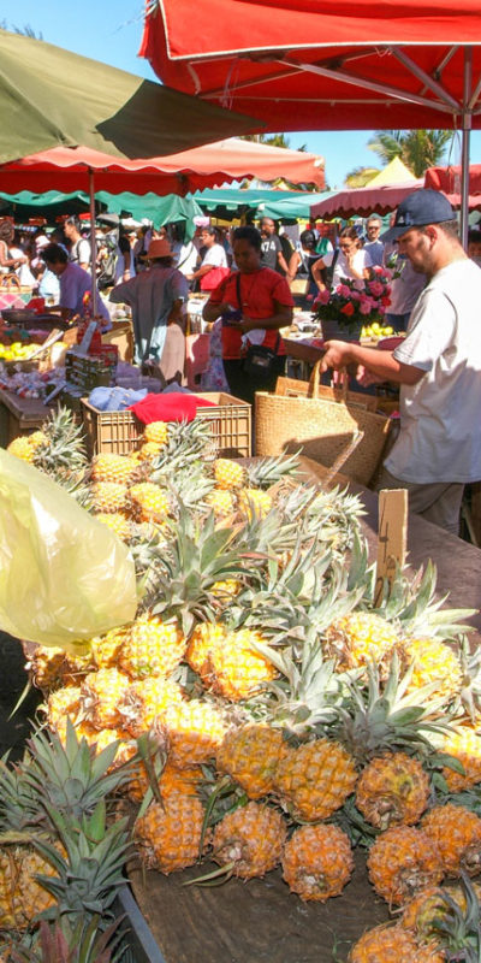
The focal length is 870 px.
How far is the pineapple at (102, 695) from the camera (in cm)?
218.0
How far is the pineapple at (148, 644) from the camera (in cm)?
218.6
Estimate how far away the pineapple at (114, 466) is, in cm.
368.6
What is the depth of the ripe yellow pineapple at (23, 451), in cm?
429.3
